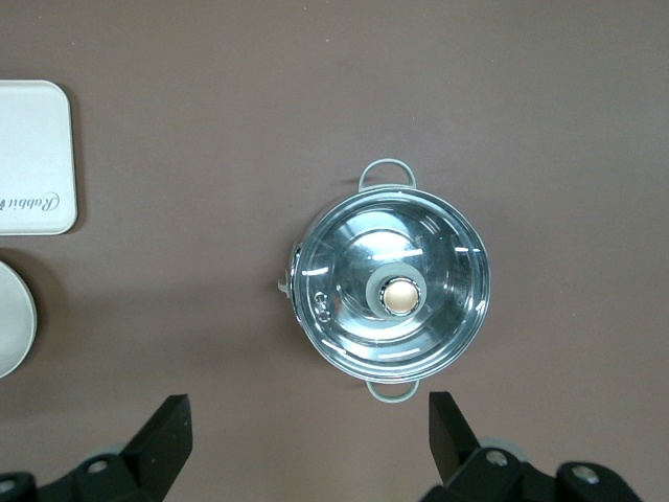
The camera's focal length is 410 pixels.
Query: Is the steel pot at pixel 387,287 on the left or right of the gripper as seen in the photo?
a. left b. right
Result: b.
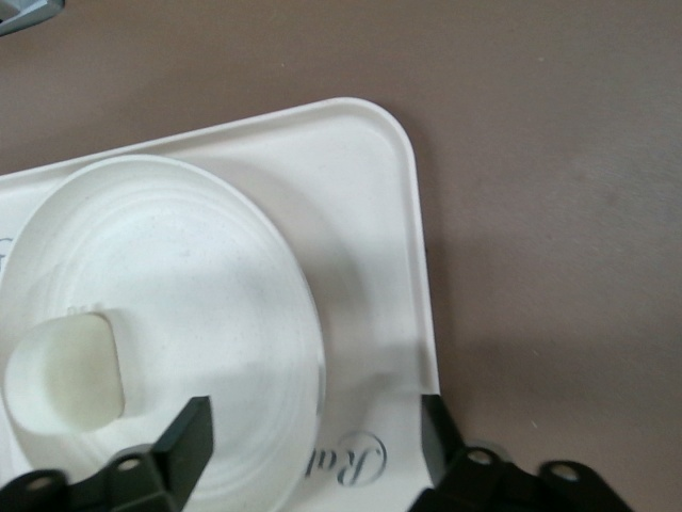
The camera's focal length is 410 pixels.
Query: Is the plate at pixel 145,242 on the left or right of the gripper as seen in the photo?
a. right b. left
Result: b.
